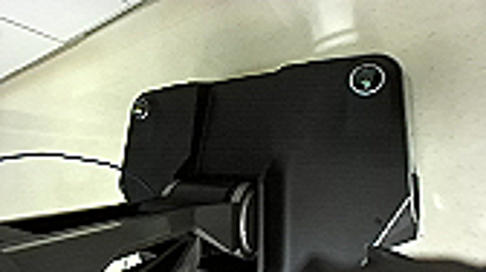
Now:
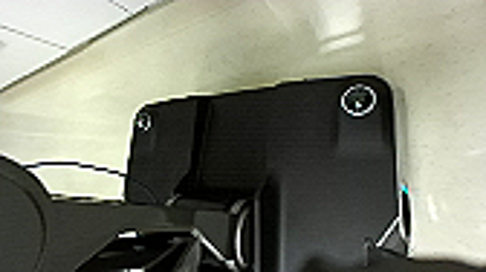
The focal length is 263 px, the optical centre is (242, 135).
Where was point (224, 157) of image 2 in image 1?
[225, 143]
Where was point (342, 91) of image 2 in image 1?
[349, 71]
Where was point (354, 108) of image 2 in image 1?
[362, 88]
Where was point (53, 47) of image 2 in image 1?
[46, 39]
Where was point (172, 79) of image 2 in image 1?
[170, 71]
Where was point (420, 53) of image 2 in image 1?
[423, 42]
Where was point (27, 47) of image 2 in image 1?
[21, 39]
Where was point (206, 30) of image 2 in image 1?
[206, 22]
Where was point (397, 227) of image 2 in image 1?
[409, 206]
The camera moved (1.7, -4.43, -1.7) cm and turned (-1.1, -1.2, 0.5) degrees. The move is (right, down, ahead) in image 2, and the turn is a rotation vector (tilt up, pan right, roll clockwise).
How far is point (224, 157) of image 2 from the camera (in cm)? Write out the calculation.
Match in image 1: (225, 143)
Lens distortion: small
Corrected for the turn = (225, 143) rotated by (1.1, 1.2, -0.5) degrees = (231, 138)
Shift in y = 138 - 157 = -19 px
Pixels from centre = 138 - 135 = 3 px
Depth = (focal length × move down - pixels from centre × move ahead) / shift = (263 × (-4.43) - 3 × (-1.7)) / (-19) = (-1165.09 - (-5.1)) / (-19) = -1159.99 / (-19) = 61.1 cm
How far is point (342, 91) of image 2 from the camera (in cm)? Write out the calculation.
Match in image 1: (349, 71)
Lens distortion: small
Corrected for the turn = (349, 71) rotated by (1.1, 1.2, -0.5) degrees = (355, 64)
Shift in y = 64 - 91 = -27 px
Pixels from centre = 64 - 135 = -71 px
Depth = (focal length × move down - pixels from centre × move ahead) / shift = (263 × (-4.43) - (-71) × (-1.7)) / (-27) = (-1165.09 - 120.7) / (-27) = -1285.79 / (-27) = 47.6 cm
